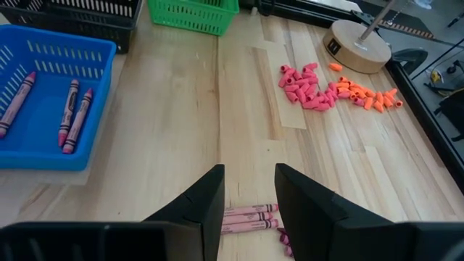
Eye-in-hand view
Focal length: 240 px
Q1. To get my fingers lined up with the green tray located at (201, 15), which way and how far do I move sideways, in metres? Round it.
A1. 0.06 metres to the left.

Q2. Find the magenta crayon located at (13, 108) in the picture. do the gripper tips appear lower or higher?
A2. Lower.

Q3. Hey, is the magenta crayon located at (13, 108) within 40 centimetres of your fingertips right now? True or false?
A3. True.

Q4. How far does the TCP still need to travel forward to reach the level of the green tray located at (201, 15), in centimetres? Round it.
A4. 34 centimetres.

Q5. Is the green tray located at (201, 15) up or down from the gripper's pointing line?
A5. Up.

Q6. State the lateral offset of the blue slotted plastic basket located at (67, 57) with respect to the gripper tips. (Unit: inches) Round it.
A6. 8 inches to the left.

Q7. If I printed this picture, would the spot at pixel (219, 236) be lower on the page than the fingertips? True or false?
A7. True.

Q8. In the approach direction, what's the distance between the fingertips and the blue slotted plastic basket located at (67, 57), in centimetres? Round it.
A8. 19 centimetres.

